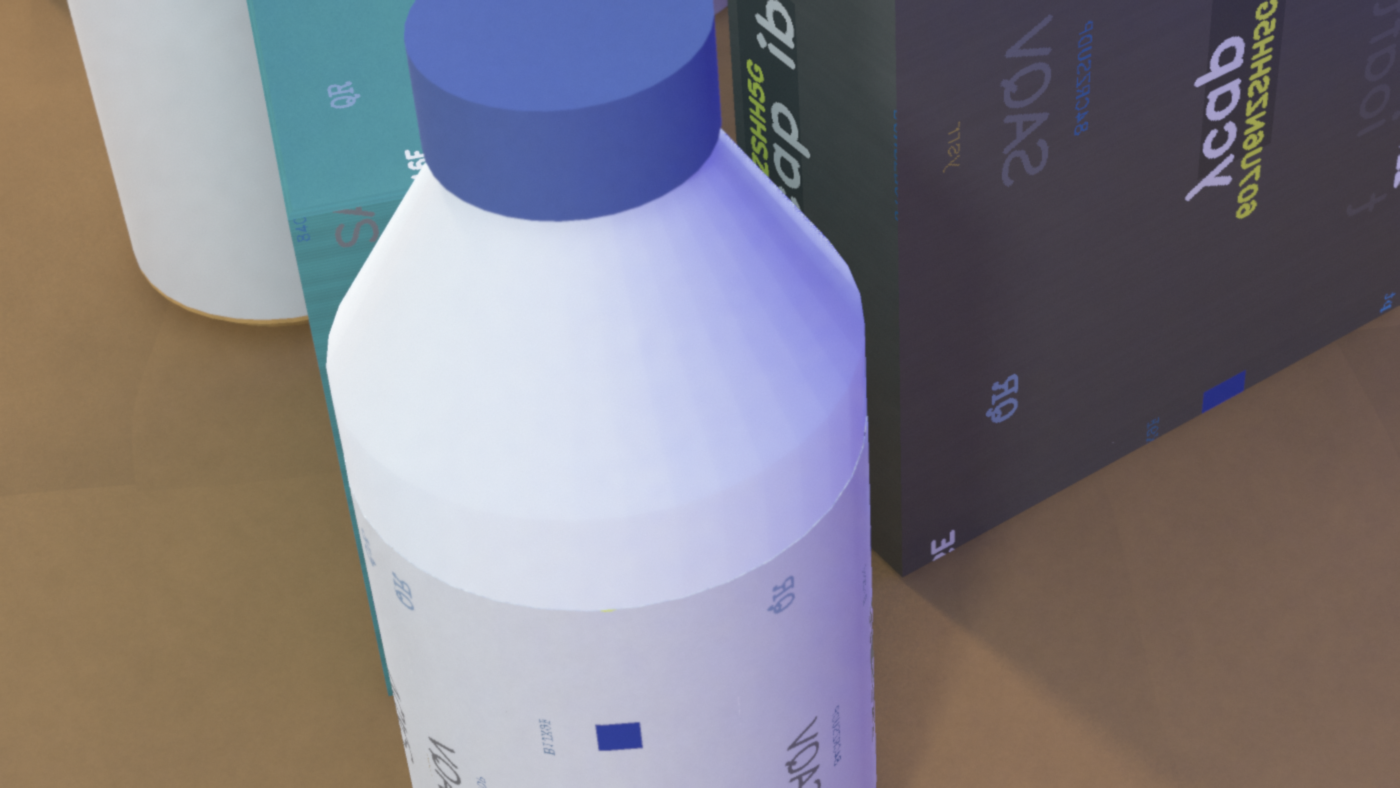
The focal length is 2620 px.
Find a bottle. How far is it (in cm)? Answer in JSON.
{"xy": [606, 423], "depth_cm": 25.6}
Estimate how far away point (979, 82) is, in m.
0.32
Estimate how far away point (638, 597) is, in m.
0.27
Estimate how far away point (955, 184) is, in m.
0.33
